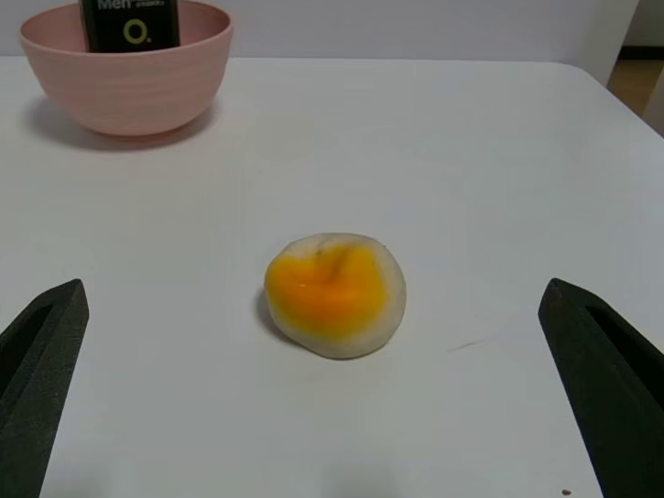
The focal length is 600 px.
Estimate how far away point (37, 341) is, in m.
0.099
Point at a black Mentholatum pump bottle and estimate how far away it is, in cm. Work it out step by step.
Location: (131, 19)
Edges: (83, 21), (177, 21)
Size in pixels = 177 - 83 = 94 px
True size ~ 6.2 cm
Depth = focal length * true size / size in pixels = 600 * 6.2 / 94 = 39.6 cm
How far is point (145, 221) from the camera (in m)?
0.357
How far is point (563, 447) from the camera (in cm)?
23.2
